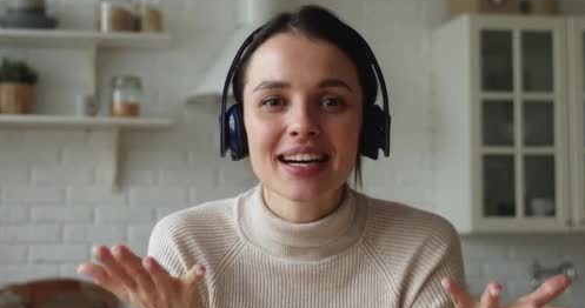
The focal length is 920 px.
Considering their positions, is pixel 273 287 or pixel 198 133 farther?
pixel 198 133

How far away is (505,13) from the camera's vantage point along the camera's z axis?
3957mm

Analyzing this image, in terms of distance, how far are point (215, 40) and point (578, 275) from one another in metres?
1.99

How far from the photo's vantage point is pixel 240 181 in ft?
13.2

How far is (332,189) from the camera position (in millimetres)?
1542

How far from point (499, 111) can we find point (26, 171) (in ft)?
6.58

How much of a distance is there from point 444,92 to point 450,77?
100 millimetres

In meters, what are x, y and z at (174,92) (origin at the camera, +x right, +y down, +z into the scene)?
(-0.51, -0.27, 4.02)

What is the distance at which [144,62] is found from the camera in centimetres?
399

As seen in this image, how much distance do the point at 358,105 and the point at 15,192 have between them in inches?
103

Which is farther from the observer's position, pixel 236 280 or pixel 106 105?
pixel 106 105

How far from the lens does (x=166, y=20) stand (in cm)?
403

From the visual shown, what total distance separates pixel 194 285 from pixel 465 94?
2.76m

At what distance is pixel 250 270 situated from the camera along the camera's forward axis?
1576mm

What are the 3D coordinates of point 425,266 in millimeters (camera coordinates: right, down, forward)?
(232, 196, 1613)

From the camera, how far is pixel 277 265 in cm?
158

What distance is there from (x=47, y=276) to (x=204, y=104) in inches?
38.8

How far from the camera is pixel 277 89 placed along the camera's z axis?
5.03ft

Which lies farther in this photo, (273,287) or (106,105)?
(106,105)

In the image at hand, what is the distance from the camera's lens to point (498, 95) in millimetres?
3892

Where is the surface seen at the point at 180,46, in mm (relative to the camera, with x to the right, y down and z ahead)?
(-488, -470, 4033)
